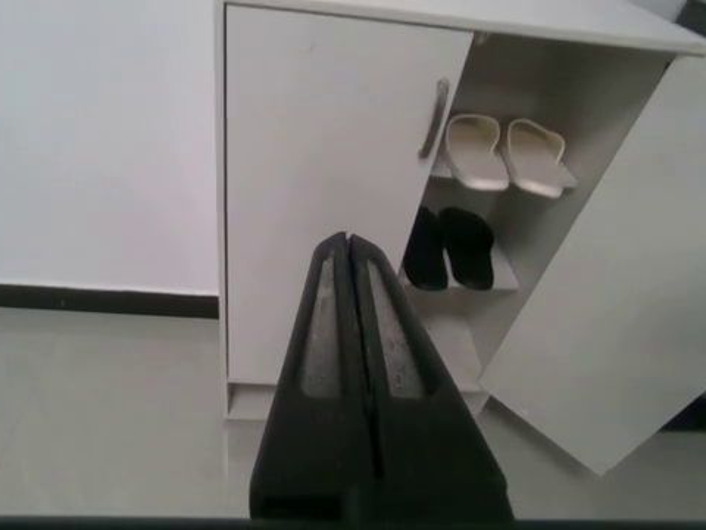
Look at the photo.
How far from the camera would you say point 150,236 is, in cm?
88.7 cm.
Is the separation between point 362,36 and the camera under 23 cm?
No.
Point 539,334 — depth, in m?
0.760 m.
